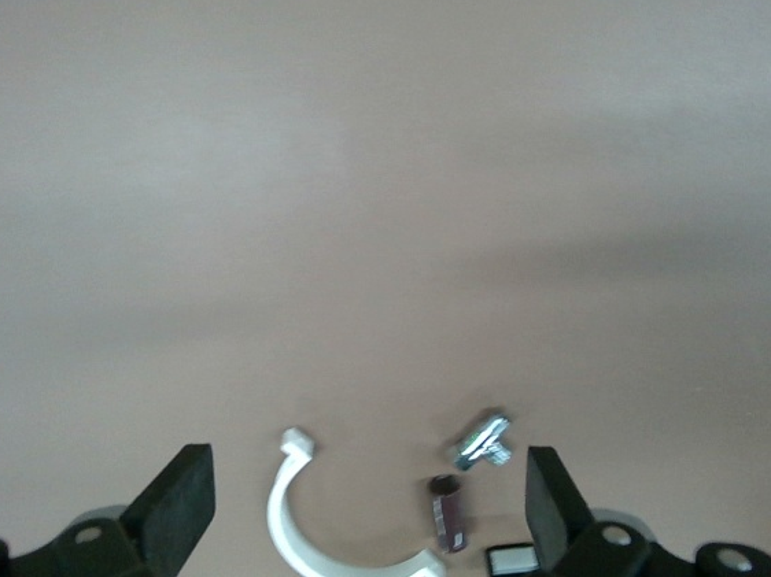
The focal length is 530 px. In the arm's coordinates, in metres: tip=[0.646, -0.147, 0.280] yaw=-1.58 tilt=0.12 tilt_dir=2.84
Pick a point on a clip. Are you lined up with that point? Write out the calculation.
Clip: at (320, 566)
Going straight down, the gripper lands at: (402, 284)
Error right in the picture ≈ -0.084 m
Error up in the picture ≈ -0.270 m
Picture right, in the arm's axes = (cos(yaw), sin(yaw)) = (cos(-1.58), sin(-1.58)) = (-0.009, -1.000)
Picture up, in the arm's axes = (-sin(yaw), cos(yaw)) = (1.000, -0.009)
Move = error right × picture right + error up × picture up = -0.084 × (-0.009, -1.000) + (-0.270) × (1.000, -0.009) = (-0.269, 0.086) m
Target = tip + move = (0.646, -0.147) + (-0.269, 0.086) = (0.377, -0.061) m
Distance to move = √((-0.269)² + 0.086²) = 0.282 m
Lined up (within 0.02 m)? 0.282 ≥ 0.02, so no
